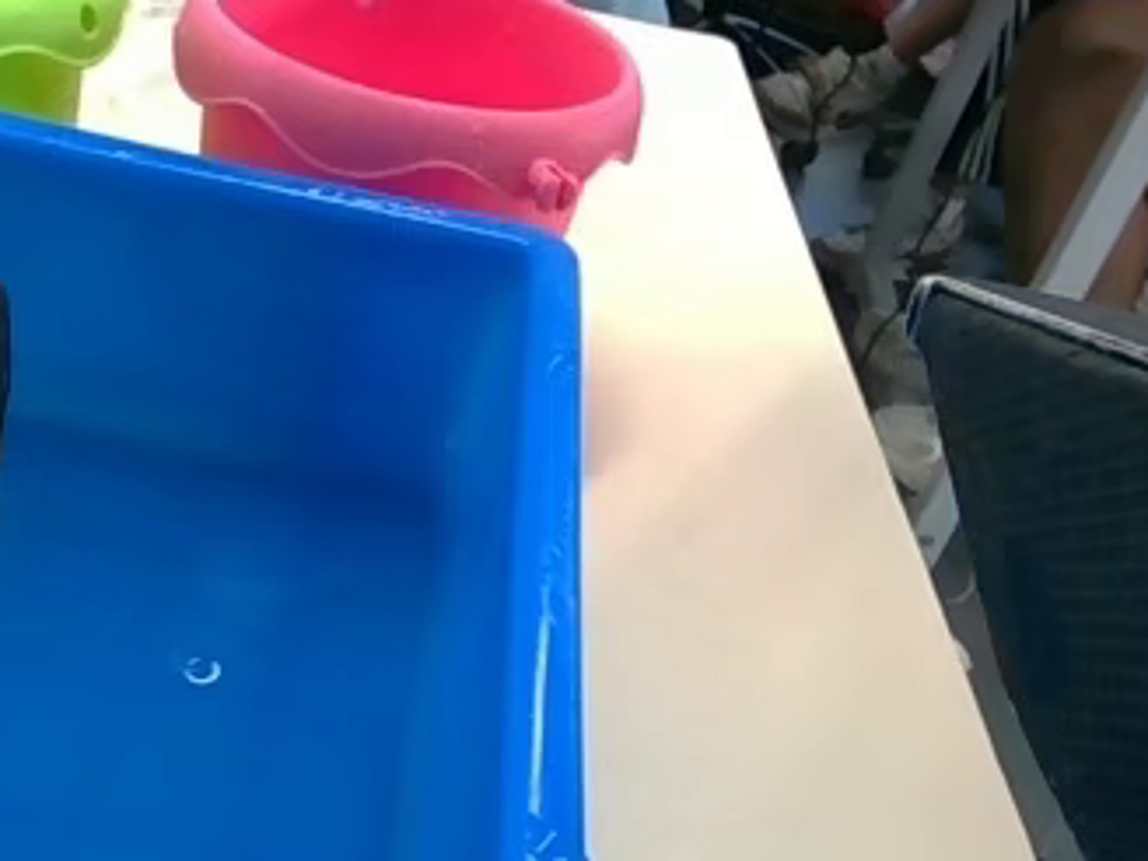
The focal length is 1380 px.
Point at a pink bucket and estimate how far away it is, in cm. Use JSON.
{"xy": [502, 68], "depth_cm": 35.4}
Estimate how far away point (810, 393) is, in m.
0.39
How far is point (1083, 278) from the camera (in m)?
1.25
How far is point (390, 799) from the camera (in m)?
0.23
